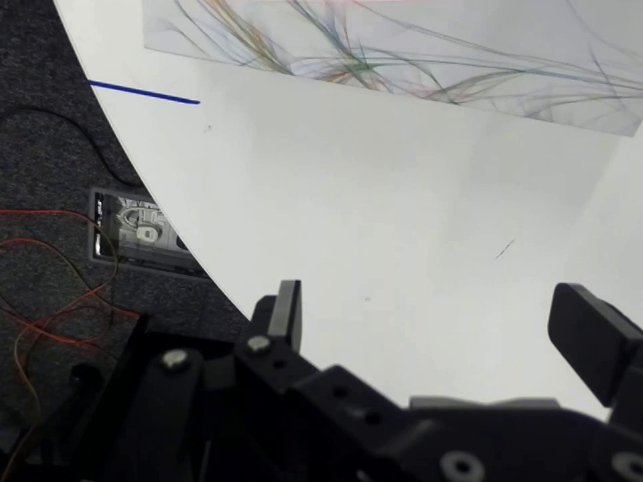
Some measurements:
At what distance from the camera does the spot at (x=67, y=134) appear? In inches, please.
40.4 inches or so.

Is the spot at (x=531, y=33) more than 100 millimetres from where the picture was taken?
Yes

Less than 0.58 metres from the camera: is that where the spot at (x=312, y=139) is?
Yes

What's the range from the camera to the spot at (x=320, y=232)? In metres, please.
0.340 metres from the camera.

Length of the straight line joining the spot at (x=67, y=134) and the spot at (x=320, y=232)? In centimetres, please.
Best guess: 91.2 centimetres.

